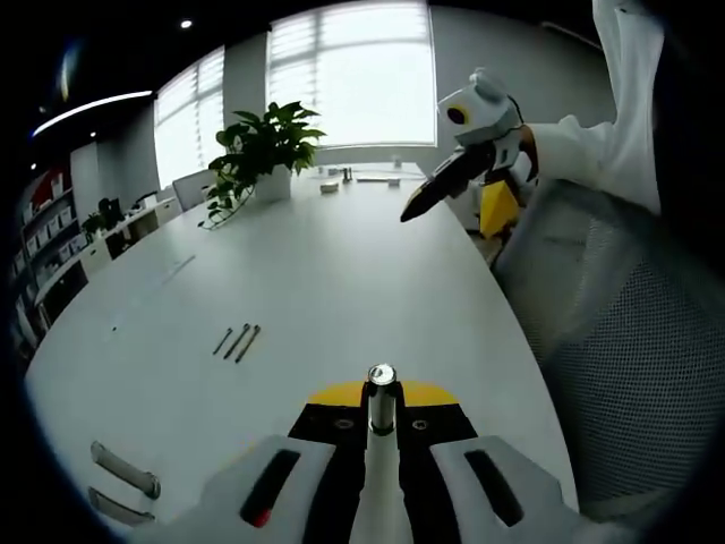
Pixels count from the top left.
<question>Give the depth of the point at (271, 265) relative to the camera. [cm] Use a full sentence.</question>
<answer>The camera sees the point at (271, 265) at a depth of 35.2 cm.</answer>
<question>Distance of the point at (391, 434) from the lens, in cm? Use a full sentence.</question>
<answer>The point at (391, 434) sits 14.3 cm from the camera.</answer>
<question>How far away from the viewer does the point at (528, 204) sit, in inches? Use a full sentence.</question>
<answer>In this image, the depth of the point at (528, 204) is roughly 10.8 in.</answer>
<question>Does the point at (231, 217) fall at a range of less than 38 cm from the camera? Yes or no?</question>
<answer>no</answer>
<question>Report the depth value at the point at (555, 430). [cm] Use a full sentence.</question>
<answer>Along the camera's viewing axis, the point at (555, 430) is 12.0 cm out.</answer>
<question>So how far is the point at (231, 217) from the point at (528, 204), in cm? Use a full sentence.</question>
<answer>distance from the point at (231, 217) to the point at (528, 204) is roughly 77.4 cm</answer>
